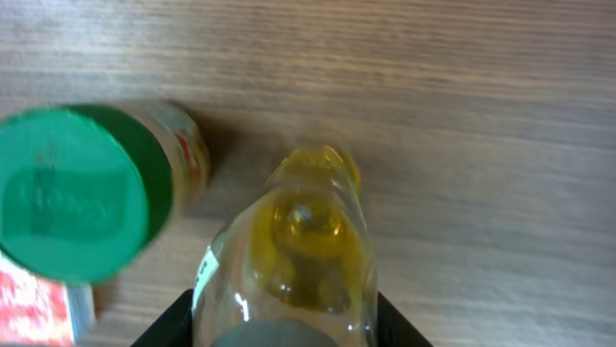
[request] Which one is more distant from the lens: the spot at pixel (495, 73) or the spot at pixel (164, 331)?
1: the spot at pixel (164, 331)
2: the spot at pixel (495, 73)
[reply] 2
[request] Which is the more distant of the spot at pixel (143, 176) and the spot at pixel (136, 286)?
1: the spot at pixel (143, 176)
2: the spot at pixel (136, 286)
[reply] 2
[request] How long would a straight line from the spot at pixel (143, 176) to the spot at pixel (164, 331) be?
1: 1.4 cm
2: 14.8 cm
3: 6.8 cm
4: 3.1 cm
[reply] 3
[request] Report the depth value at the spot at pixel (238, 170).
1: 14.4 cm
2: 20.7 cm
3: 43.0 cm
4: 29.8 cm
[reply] 2
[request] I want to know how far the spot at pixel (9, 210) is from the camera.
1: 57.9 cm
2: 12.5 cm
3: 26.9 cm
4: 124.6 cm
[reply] 2
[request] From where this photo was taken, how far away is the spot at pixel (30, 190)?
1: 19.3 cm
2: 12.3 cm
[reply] 2
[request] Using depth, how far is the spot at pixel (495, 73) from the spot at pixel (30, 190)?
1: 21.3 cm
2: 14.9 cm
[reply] 1
